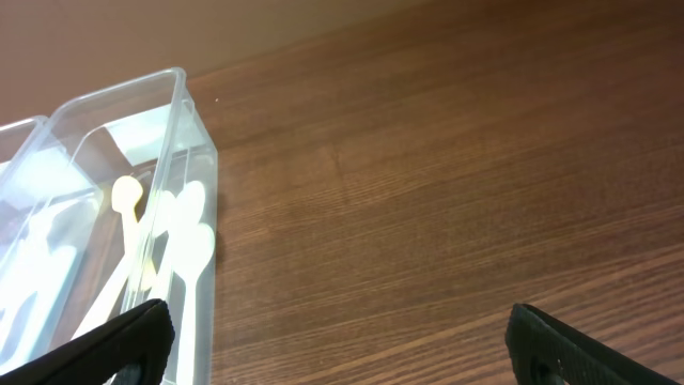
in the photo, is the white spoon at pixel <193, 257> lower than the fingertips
No.
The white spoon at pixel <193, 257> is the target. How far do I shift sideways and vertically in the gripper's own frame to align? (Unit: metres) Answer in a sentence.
Aligning the claw with the white spoon at pixel <193, 257> in the end effector's frame takes 0.120 metres to the left and 0.096 metres down.
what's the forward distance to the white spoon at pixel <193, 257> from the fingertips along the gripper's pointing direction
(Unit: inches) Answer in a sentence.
Along the tool axis, the white spoon at pixel <193, 257> sits beyond the tool tip by 6.4 inches.
